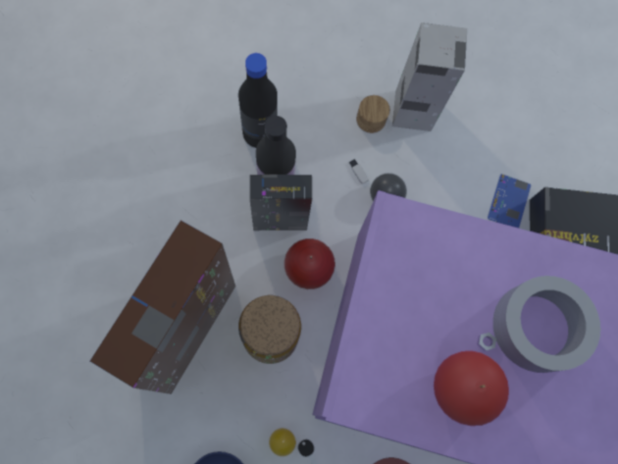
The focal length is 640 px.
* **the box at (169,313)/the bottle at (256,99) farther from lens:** the bottle
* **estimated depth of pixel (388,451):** 37.8 inches
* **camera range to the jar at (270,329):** 34.3 inches
